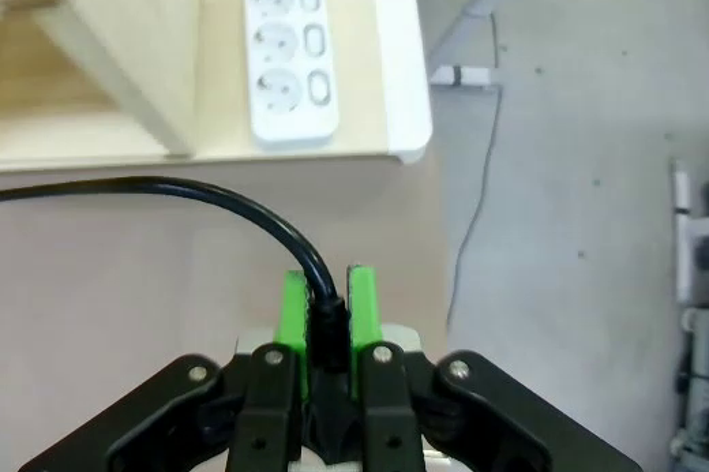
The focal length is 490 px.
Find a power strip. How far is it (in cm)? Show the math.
Pixel: (288, 47)
Edge pixels: (247, 49), (331, 44)
Size in the image = √((331 - 247)² + (49 - 44)²) = 84 px
True size ≈ 7.0 cm
Depth = focal length × true size / size in the image = 490 × 7.0 / 84 = 40.8 cm
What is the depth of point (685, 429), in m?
1.267
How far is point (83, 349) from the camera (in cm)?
42.2
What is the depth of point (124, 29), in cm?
20.5
